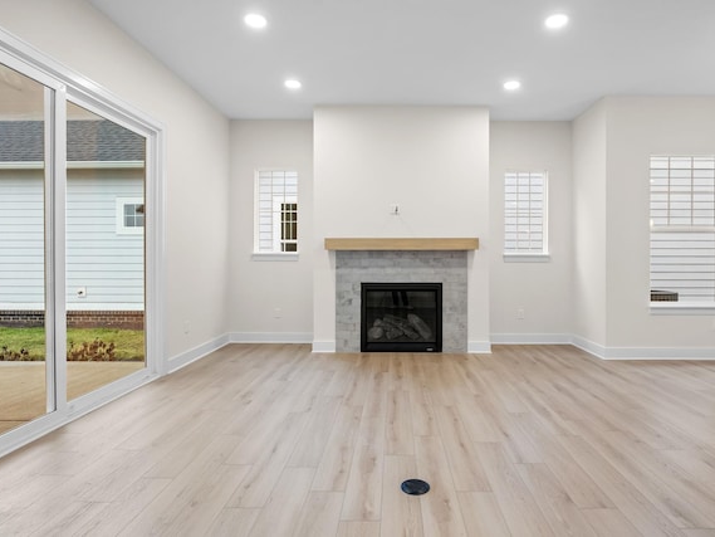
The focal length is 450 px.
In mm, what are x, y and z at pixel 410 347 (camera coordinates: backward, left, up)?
(-5457, -640, -954)

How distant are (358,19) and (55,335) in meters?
3.10

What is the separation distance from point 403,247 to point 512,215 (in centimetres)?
173

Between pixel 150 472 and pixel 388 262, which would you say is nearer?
pixel 150 472

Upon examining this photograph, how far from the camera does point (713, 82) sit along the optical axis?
4583mm

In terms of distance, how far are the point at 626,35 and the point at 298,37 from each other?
2.71 m

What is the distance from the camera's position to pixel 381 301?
18.2ft

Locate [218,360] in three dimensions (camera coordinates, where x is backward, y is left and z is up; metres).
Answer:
(-5.03, 1.52, -1.00)

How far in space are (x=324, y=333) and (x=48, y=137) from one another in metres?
3.36

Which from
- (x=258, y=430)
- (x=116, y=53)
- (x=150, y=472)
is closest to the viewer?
(x=150, y=472)

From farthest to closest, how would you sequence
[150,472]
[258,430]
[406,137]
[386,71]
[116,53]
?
[406,137], [386,71], [116,53], [258,430], [150,472]

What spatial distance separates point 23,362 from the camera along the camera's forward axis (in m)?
2.85

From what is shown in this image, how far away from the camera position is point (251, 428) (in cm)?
294

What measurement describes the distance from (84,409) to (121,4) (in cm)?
290

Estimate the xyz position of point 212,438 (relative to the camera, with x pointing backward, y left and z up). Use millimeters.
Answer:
(-2771, 867, -1021)

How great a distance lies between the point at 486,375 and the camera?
4299mm

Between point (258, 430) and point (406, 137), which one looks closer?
point (258, 430)

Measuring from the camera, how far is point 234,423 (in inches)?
119

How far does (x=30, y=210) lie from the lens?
2866mm

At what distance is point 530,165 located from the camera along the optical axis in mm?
5946

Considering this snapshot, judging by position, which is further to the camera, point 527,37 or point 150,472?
point 527,37

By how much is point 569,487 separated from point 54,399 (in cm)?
309

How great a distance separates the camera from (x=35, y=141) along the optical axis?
9.59ft
